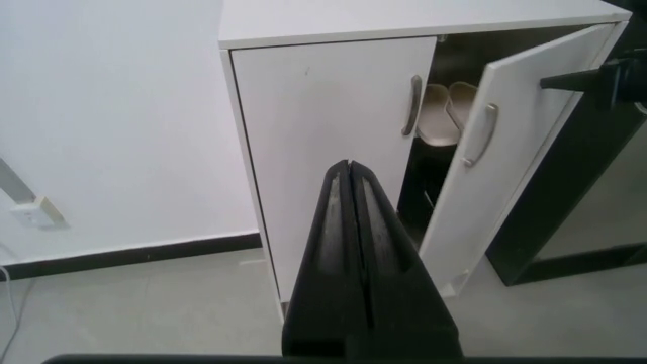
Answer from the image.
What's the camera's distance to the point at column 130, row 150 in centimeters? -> The depth of the point at column 130, row 150 is 73.0 centimeters.
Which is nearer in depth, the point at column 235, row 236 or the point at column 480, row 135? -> Comparing the point at column 235, row 236 and the point at column 480, row 135, the smaller distance from the camera belongs to the point at column 480, row 135.
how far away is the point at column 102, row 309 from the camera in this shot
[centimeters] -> From the lens, the point at column 102, row 309 is about 89.3 centimeters away.
